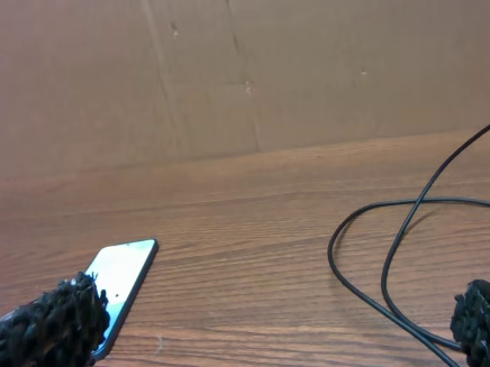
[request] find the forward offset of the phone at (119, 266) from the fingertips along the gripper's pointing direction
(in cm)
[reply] 25.1 centimetres.
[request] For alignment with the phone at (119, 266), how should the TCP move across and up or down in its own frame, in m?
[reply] 0.192 metres to the left and 0.205 metres down.
